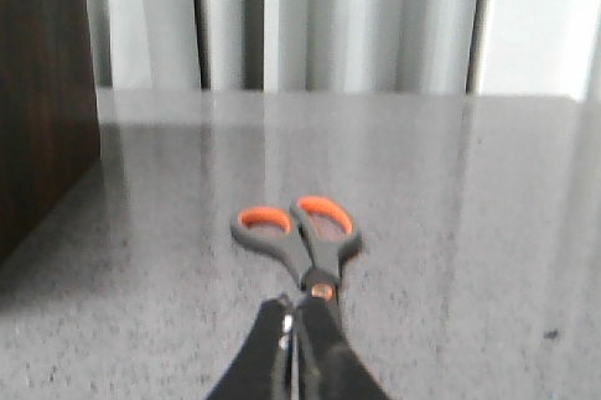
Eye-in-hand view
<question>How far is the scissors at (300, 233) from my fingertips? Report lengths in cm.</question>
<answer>26.8 cm, roughly.</answer>
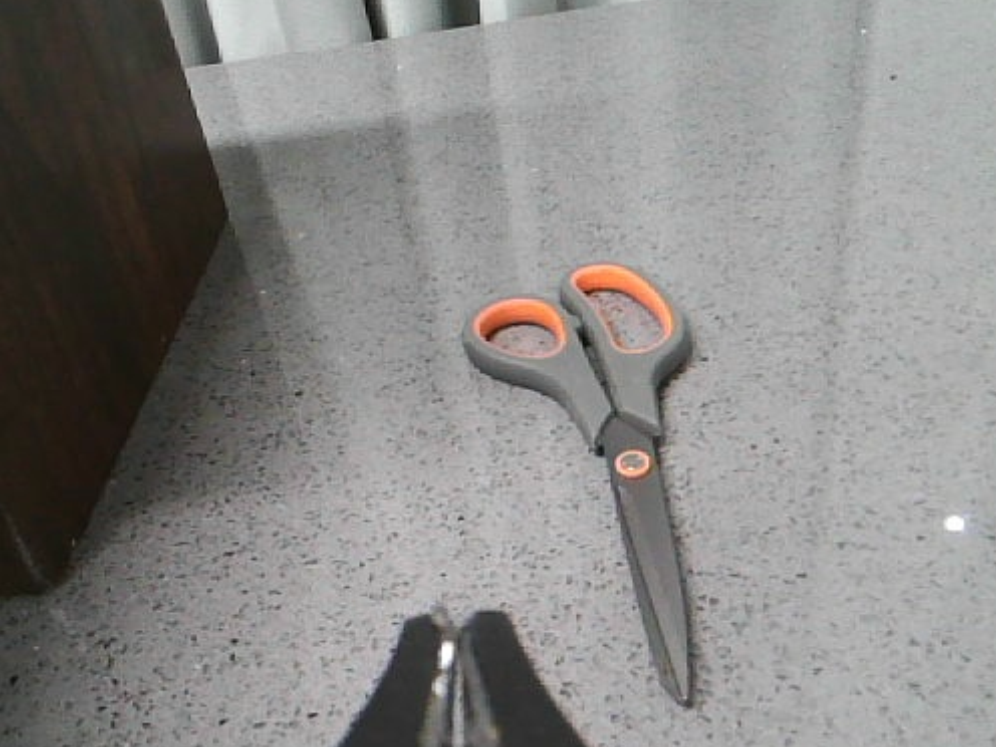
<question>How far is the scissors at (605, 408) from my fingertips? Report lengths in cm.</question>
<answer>21.5 cm, roughly.</answer>
